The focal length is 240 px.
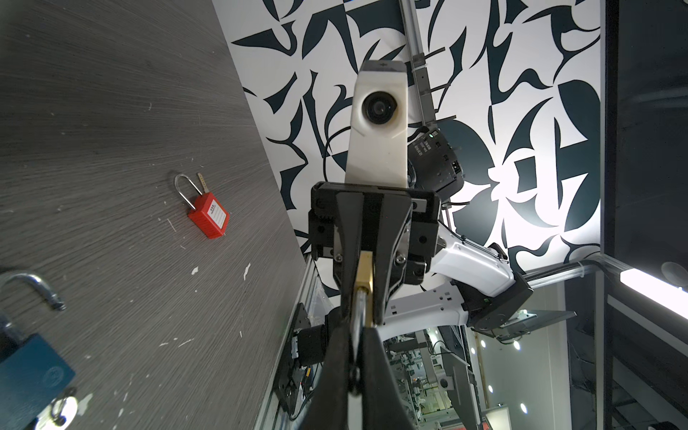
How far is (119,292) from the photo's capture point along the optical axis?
203 mm

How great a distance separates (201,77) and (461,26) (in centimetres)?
62.0

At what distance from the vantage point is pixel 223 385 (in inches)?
11.32

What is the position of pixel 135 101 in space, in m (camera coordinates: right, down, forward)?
(-0.243, -0.109, 0.268)

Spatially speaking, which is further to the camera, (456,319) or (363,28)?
(363,28)

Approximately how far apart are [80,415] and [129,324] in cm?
5.7

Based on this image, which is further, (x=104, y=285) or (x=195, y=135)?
(x=195, y=135)

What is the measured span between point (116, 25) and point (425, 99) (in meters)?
0.596

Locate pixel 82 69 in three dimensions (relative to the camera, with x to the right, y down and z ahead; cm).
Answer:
(-24.9, -11.7, 22.1)

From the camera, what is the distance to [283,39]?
0.620 metres

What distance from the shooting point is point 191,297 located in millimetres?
275

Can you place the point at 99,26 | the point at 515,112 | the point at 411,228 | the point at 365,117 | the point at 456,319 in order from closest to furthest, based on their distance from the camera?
the point at 365,117 < the point at 411,228 < the point at 99,26 < the point at 456,319 < the point at 515,112

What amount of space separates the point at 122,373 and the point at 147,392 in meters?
0.029

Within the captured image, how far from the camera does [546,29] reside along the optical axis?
624 mm

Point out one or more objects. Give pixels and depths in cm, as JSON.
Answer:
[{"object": "silver shackle", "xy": [357, 311], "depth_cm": 10.1}, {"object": "red padlock", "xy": [208, 219], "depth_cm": 30.8}]

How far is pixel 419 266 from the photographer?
0.186 metres

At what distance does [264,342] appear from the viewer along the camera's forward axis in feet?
1.299

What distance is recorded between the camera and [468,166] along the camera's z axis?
2.324 ft
